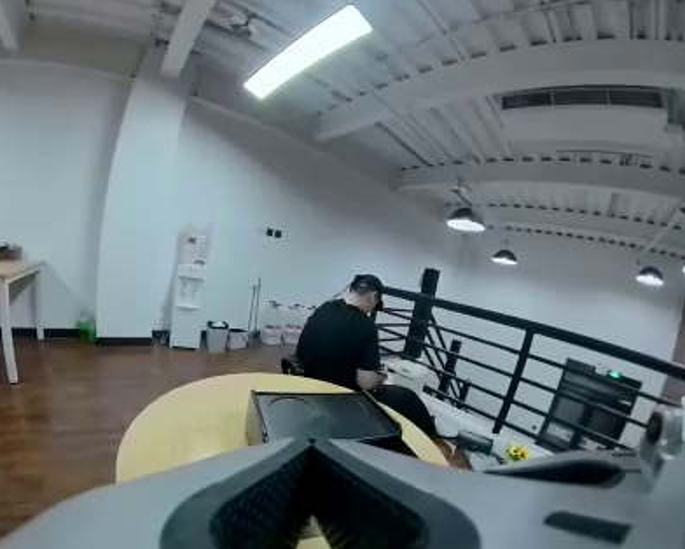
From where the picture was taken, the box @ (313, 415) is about 401 millimeters away.
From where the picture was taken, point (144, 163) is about 1935 millimeters away.
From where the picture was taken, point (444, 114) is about 2701 millimeters away.
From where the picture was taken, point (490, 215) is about 4930 millimeters away.
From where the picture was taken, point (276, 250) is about 3183 millimeters away.
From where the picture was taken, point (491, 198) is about 4564 millimeters away.
